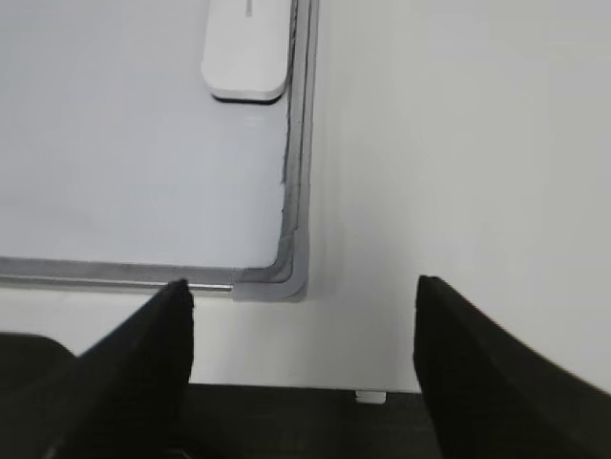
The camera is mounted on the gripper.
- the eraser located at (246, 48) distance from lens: 37.4 cm.
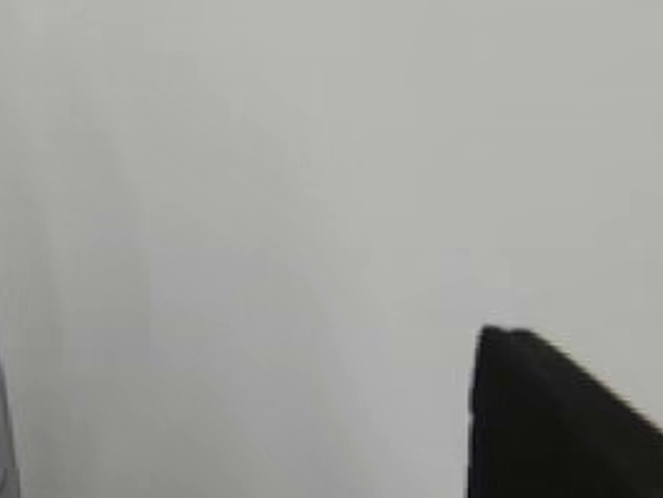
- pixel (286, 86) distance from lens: 42.1 cm.
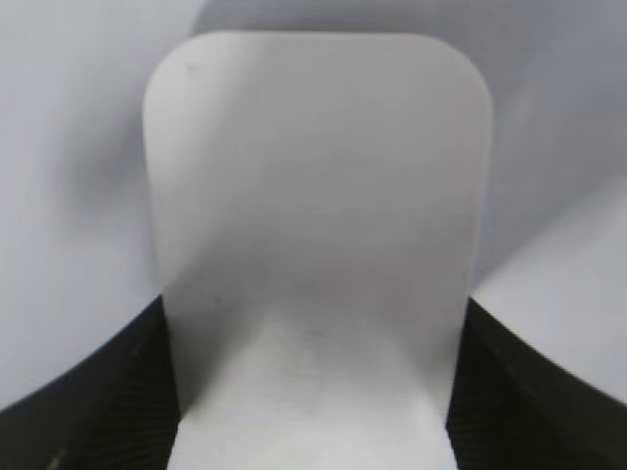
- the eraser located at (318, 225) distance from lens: 9.0 cm.
